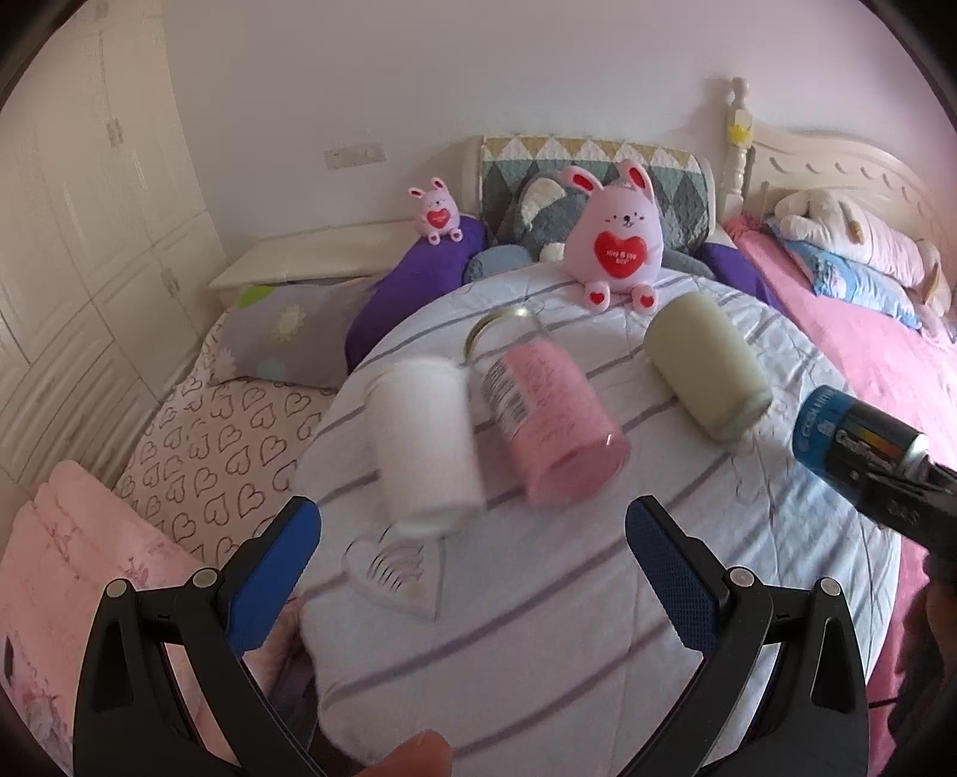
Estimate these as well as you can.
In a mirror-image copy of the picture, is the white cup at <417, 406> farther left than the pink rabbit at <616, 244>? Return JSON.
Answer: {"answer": "no"}
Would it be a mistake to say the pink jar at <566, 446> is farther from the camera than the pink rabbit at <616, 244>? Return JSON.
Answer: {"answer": "yes"}
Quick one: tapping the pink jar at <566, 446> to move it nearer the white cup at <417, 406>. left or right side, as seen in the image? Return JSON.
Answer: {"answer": "right"}
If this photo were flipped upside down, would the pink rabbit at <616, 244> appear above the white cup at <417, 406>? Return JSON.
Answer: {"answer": "no"}
